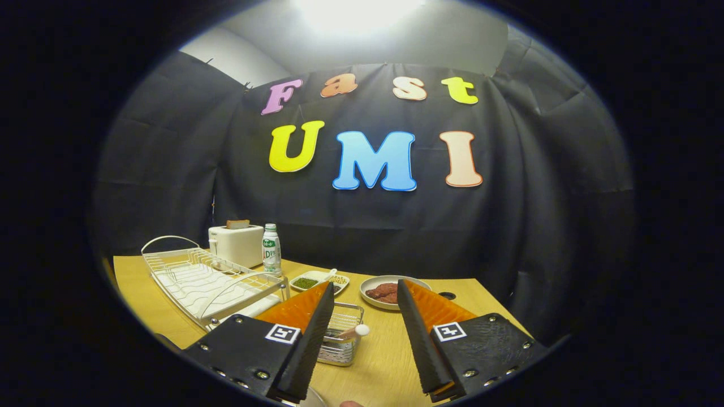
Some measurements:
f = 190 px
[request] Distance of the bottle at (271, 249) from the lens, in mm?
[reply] 516 mm
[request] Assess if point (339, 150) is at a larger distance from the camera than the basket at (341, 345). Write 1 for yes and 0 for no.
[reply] 1
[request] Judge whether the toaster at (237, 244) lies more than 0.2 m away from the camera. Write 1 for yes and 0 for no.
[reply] 1
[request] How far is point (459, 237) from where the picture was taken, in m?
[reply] 0.688 m
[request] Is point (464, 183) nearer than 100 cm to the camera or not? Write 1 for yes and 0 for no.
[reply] 1
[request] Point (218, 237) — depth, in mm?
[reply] 432 mm
